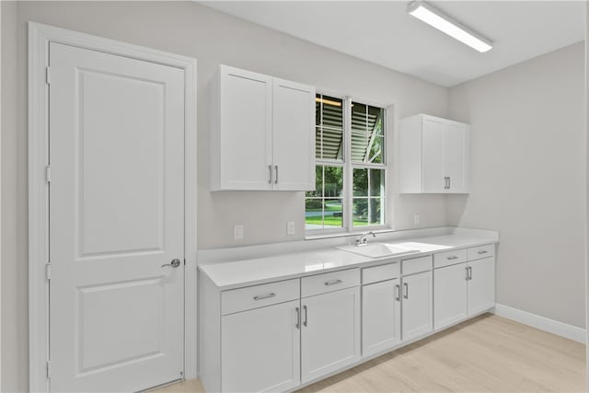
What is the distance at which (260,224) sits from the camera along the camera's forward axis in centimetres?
262

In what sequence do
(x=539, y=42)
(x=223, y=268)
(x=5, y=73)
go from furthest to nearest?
(x=539, y=42) > (x=223, y=268) > (x=5, y=73)

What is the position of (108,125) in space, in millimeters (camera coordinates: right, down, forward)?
(-1241, -472, 1995)

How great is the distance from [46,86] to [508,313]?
4.72 m

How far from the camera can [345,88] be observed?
10.5 feet

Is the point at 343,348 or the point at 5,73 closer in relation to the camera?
the point at 5,73

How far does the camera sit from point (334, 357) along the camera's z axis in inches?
87.1

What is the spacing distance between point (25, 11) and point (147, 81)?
2.38 ft

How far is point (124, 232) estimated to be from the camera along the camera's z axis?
2053 mm

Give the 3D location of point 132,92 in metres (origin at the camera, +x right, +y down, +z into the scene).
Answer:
(-1.12, -0.72, 2.07)

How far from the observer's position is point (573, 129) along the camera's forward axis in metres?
2.97

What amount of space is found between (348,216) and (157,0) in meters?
2.52

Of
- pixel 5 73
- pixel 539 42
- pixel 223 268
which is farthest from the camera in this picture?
pixel 539 42

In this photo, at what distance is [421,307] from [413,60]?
8.52ft

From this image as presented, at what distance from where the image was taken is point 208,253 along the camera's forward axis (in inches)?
92.4

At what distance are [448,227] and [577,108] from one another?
1.86 metres

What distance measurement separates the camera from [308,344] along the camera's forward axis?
82.7 inches

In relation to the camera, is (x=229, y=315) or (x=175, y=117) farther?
(x=175, y=117)

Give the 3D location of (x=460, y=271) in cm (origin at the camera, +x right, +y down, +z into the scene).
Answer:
(174, 78, 315)

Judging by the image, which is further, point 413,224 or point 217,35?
point 413,224

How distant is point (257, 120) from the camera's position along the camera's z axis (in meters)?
2.28

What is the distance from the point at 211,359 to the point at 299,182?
1.41 meters

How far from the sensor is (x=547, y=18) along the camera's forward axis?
2.57m
